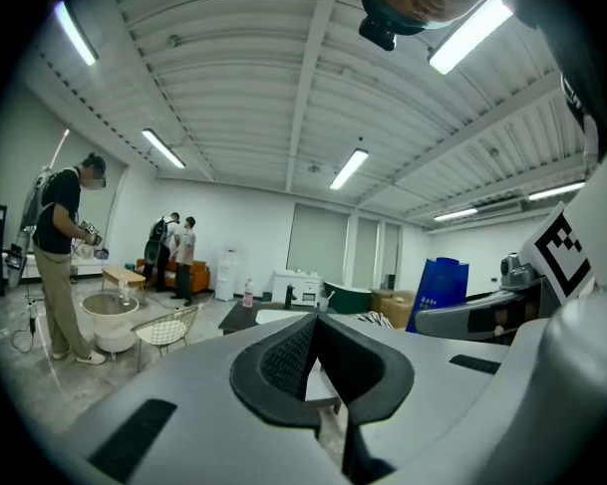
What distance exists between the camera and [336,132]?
1697 millimetres

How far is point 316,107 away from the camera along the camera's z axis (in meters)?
1.344

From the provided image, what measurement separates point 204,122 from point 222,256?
2.471m

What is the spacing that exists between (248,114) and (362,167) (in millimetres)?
1946

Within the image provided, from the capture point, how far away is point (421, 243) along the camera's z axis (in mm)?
4114

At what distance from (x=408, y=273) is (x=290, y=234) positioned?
3.661 metres

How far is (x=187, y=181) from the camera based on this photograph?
3171 mm

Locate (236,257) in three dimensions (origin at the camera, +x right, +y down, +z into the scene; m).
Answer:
(-1.459, 0.327, 3.151)

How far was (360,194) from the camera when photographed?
11.149 feet

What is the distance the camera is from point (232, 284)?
299.0cm

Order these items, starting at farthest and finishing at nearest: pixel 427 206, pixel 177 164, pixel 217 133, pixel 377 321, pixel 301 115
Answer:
pixel 427 206, pixel 177 164, pixel 217 133, pixel 377 321, pixel 301 115

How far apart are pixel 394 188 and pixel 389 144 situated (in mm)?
1312

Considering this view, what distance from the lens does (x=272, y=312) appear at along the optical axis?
1.012 meters

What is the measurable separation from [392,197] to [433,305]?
375.4cm

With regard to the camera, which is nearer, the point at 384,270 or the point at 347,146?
the point at 347,146

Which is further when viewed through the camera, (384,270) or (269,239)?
(384,270)

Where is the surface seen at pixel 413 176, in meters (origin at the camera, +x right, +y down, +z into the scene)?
(1.954, -1.186, 2.196)

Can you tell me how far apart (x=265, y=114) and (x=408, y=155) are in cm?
206.5

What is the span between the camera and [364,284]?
3766mm

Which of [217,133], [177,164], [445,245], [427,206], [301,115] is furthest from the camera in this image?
[445,245]

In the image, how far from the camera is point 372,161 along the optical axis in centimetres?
213.2

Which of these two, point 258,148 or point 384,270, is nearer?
point 258,148

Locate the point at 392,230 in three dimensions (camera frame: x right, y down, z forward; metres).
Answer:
(2.639, -0.356, 4.073)
